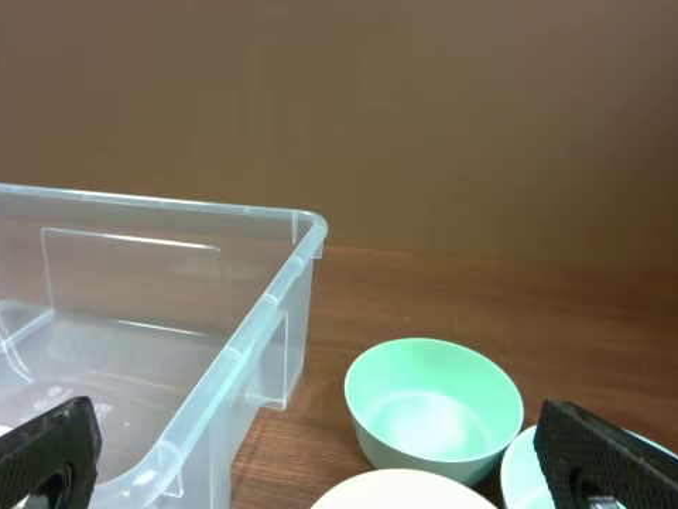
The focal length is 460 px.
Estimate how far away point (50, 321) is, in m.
0.46
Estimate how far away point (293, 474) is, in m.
0.30
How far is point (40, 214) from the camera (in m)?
0.43
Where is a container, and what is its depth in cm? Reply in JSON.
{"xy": [122, 299], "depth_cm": 44.8}
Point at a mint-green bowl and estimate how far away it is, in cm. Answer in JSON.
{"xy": [432, 396], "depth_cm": 36.3}
